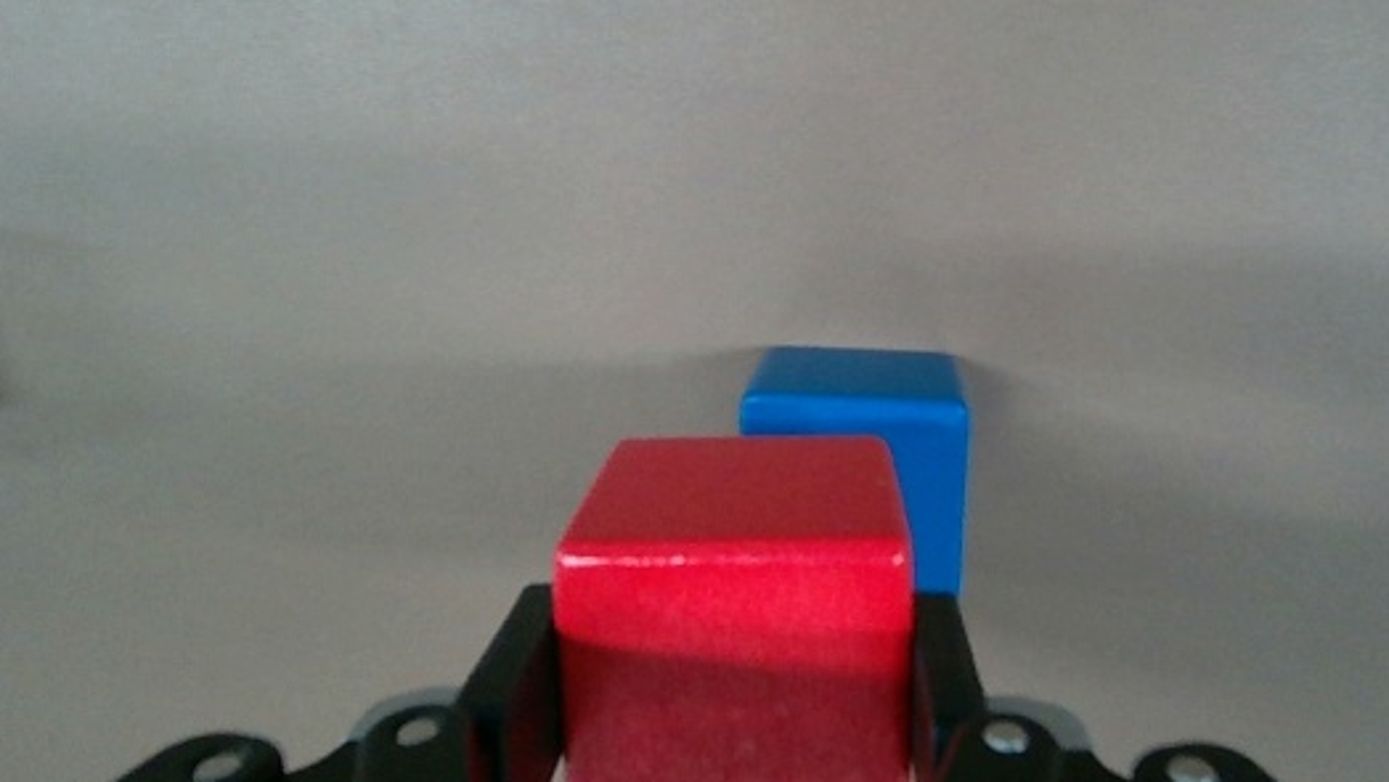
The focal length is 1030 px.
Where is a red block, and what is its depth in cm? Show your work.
Location: (735, 576)
Endpoints: (563, 653), (908, 649)
Apparent size = √((908 - 563)² + (653 - 649)²) = 345 px
True size ≈ 4.7 cm
Depth = focal length · true size / apparent size = 1030 · 4.7 / 345 = 14.0 cm
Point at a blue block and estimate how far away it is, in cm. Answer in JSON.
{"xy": [899, 396], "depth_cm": 22.1}
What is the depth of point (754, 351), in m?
0.265
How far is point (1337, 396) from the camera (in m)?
0.256
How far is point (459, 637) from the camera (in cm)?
28.0
